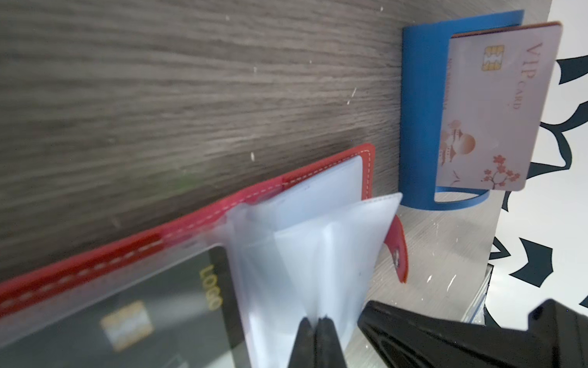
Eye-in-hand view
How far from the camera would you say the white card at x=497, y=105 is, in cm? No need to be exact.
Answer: 14cm.
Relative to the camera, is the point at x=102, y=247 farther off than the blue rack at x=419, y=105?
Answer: Nope.
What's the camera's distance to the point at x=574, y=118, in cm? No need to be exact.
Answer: 46cm.
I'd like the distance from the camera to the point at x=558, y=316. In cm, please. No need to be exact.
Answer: 10cm.
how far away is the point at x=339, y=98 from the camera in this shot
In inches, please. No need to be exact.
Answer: 5in.
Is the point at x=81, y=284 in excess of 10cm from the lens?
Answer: Nope.
